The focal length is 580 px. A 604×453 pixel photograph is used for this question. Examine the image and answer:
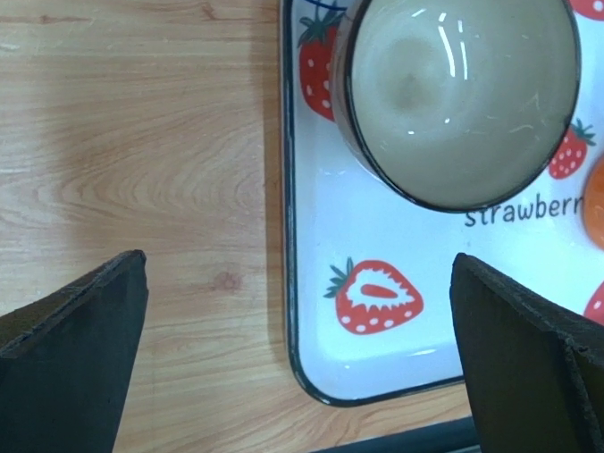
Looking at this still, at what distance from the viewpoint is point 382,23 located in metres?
0.29

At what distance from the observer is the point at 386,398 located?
35.4cm

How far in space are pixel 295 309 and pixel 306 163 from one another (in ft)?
0.26

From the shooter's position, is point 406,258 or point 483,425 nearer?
point 483,425

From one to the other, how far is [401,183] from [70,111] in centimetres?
16.1

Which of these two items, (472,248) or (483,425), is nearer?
(483,425)

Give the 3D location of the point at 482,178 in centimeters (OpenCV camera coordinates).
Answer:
(9.3, -2.5, 29.8)

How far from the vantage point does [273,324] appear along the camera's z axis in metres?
0.34

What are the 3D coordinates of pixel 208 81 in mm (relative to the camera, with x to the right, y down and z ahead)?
(-48, -74, 293)

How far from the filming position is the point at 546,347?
92mm

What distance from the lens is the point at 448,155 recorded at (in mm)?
311

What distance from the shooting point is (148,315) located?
309 mm

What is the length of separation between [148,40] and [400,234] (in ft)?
0.59

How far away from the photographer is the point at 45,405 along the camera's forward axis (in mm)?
91

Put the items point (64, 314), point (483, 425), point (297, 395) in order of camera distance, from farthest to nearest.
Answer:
point (297, 395), point (483, 425), point (64, 314)

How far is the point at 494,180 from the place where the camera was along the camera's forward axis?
0.971 ft

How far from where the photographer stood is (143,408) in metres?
0.32

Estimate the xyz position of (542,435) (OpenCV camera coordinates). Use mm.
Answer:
(38, 33, 94)

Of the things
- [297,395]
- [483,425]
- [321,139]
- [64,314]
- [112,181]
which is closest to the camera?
[64,314]

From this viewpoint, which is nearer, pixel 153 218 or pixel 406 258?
pixel 153 218

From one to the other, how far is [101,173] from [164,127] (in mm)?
39

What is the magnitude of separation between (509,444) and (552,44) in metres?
0.24

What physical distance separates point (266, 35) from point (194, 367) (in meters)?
0.18
